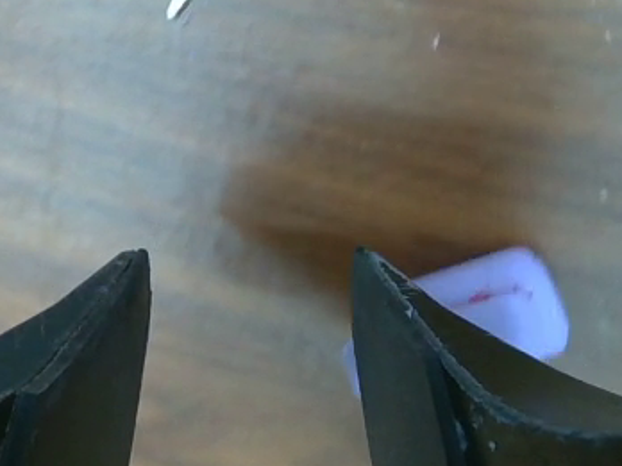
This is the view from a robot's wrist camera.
Checking: how far is the spot at column 603, row 282 from my camera right now?

~0.15 metres

Between the spot at column 174, row 220 and the spot at column 294, row 77, how far is it?

~0.05 metres

Quick one: the spot at column 533, row 68 or the spot at column 174, row 220, which is farther out from the camera?

The spot at column 174, row 220

